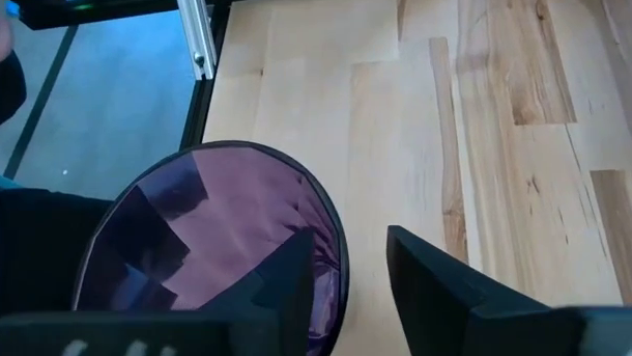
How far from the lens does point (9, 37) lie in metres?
0.376

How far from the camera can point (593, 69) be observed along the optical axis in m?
0.267

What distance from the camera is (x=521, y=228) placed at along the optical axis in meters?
0.233

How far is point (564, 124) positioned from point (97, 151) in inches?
68.41

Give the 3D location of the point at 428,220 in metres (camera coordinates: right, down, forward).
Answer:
(0.084, 0.032, 0.249)

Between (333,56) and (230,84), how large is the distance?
10.7 centimetres

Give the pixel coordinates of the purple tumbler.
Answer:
(209,253)

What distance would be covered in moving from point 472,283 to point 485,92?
25.7 centimetres

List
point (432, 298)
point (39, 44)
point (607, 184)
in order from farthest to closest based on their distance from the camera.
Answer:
point (39, 44), point (607, 184), point (432, 298)

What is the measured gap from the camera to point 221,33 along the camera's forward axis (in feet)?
1.238

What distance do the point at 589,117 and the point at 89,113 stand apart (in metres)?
1.922

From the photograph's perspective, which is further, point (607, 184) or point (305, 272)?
point (607, 184)

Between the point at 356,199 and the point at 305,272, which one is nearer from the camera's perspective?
the point at 305,272

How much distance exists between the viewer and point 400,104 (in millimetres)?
292

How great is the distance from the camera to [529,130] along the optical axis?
25.9 cm

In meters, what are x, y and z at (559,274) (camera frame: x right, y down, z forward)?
(0.162, 0.064, 0.217)

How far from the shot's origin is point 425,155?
0.885 ft

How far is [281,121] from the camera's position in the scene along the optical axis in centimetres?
31.3
